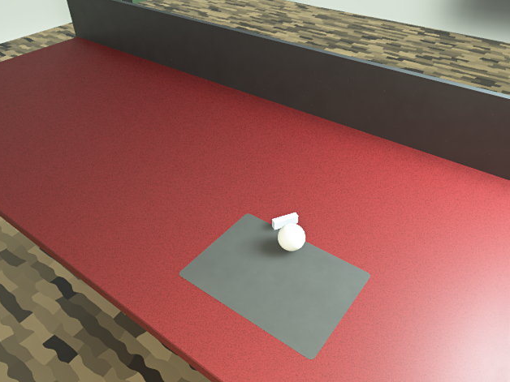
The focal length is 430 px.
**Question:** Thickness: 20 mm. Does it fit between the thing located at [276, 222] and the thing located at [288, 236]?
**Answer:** Yes.

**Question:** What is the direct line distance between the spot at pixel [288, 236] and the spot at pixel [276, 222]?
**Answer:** 79 mm.

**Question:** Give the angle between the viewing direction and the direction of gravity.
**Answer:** 51 deg.

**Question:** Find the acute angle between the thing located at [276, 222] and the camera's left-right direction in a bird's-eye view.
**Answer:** 23 deg.

